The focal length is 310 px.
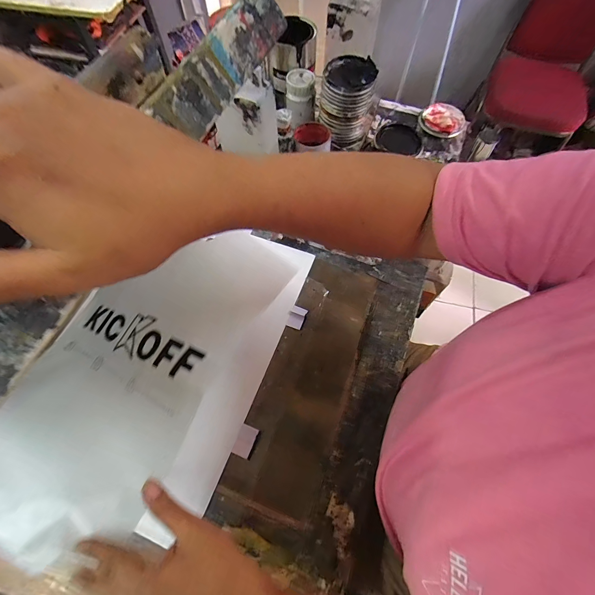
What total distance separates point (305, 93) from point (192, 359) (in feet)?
1.949

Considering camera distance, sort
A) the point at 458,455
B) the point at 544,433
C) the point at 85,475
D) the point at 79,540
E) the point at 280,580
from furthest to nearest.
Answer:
1. the point at 280,580
2. the point at 85,475
3. the point at 79,540
4. the point at 458,455
5. the point at 544,433

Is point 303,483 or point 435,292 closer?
point 303,483

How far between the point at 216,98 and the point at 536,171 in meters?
0.246

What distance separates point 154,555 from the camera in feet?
0.958

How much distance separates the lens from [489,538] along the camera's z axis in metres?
0.213

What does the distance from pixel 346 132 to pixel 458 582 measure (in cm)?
72.6

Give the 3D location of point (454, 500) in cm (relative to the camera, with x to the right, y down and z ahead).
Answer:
(12.8, 16.5, 25.4)

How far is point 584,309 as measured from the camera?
0.215 metres

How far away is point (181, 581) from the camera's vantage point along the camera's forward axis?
0.929 ft

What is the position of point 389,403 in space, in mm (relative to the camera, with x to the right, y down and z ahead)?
(144, 167, 492)

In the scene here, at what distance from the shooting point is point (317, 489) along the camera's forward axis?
449mm

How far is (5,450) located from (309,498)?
0.397 metres

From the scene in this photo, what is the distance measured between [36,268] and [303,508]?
17.64 inches

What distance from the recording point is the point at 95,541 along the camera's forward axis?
0.303 m

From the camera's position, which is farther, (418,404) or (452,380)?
(418,404)

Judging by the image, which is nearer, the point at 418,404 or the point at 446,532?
the point at 446,532

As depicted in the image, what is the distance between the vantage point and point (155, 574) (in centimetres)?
28.3

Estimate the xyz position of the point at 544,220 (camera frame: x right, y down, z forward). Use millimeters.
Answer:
(180, -56, 228)

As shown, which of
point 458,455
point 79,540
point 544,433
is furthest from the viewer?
point 79,540

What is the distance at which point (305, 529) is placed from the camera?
425 millimetres

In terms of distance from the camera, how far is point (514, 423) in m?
0.236

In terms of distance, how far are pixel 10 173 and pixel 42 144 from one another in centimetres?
1.8
